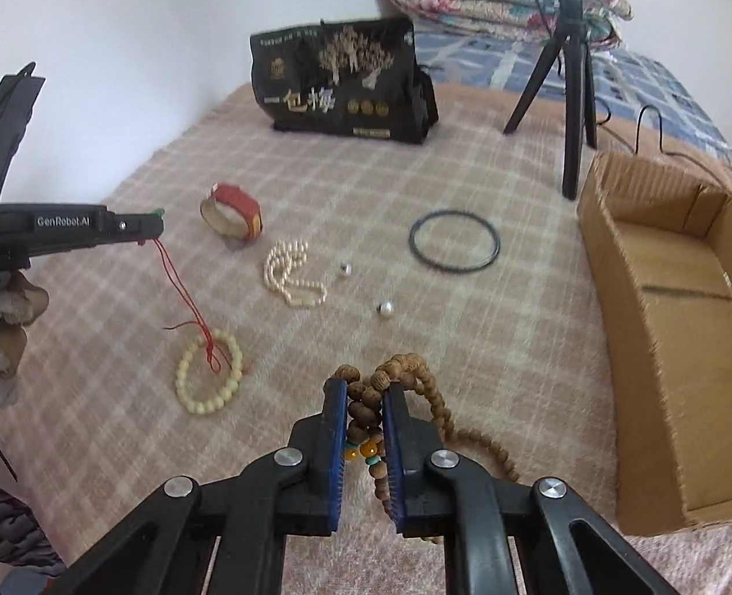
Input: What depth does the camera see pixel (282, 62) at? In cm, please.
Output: 36.7
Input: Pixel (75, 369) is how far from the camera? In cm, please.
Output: 23.9
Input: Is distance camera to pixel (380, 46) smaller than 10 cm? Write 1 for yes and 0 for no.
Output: 0
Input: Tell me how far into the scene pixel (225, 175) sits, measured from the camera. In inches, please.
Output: 15.1
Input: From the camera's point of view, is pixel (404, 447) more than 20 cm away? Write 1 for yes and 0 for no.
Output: 0
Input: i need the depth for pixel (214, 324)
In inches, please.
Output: 9.8
